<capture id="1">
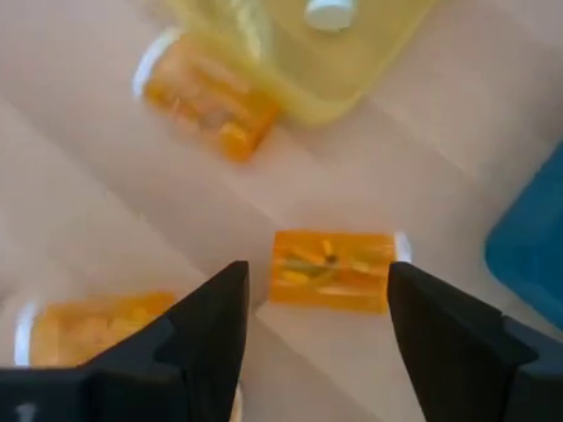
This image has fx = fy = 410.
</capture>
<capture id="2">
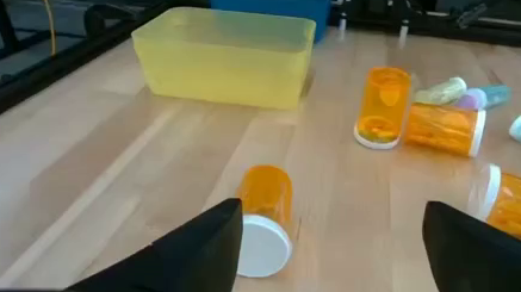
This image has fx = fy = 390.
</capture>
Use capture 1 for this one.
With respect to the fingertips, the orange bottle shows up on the left side of the frame.
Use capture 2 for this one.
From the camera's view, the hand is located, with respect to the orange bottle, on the left.
